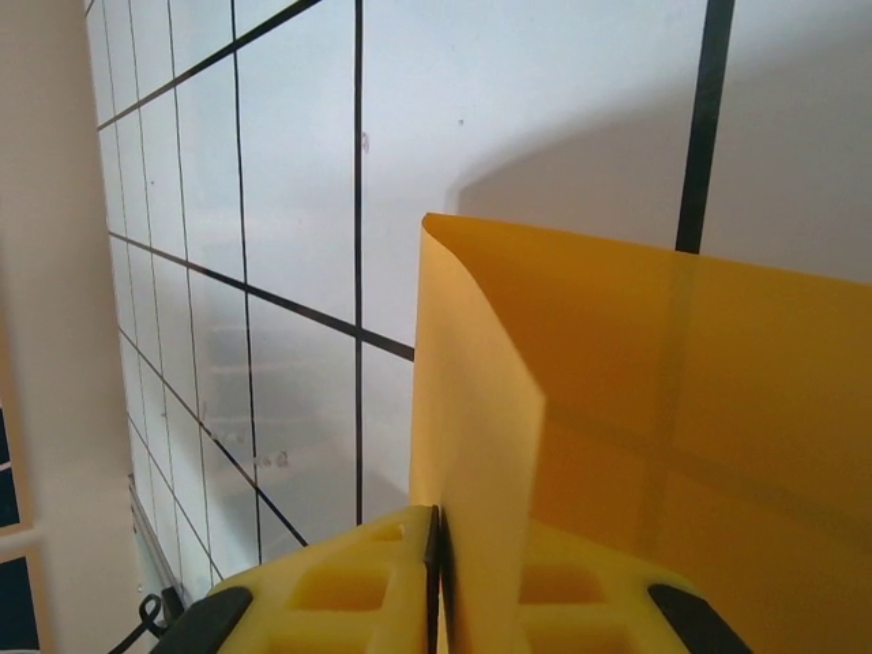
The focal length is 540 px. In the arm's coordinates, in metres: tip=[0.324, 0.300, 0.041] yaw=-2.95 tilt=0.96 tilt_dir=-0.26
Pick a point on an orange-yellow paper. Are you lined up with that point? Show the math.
Orange-yellow paper: pixel (664, 405)
Spot straight below the gripper: (536, 497)
Offset right in the image ~ 0.025 m
Offset up in the image ~ 0.023 m
Image right, in the arm's axes = (cos(yaw), sin(yaw)) = (cos(-2.95), sin(-2.95)) = (-0.982, -0.190)
Image up, in the arm's axes = (-sin(yaw), cos(yaw)) = (0.190, -0.982)
Move = offset right * image right + offset up * image up = 0.025 * (-0.982, -0.190) + 0.023 * (0.190, -0.982) = (-0.020, -0.027) m
Target = tip + move = (0.324, 0.300) + (-0.020, -0.027) = (0.304, 0.273) m
Length of the move = sqrt((-0.020)**2 + (-0.027)**2) = 0.034 m
Lined up (within 0.02 m)? 0.034 >= 0.02, so no
